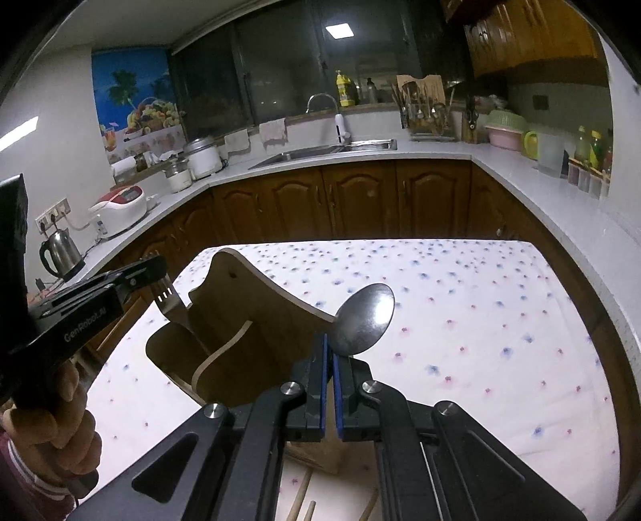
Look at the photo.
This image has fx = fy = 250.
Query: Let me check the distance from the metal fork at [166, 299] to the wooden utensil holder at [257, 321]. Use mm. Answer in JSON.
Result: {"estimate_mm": 81}
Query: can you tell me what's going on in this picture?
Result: two hand-held grippers are at work over a spotted tablecloth in a kitchen, with a spoon, a fork and a wooden holder in view and brown cabinets behind.
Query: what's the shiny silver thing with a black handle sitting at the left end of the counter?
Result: an electric kettle
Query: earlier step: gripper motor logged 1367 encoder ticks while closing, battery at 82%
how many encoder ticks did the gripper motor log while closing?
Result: 1367 ticks
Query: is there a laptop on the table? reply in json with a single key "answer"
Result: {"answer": "no"}
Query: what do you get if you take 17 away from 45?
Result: 28
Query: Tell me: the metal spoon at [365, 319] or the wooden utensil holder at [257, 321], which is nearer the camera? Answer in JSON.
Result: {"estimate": "metal spoon"}
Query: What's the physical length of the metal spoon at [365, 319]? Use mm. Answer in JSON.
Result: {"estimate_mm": 36}
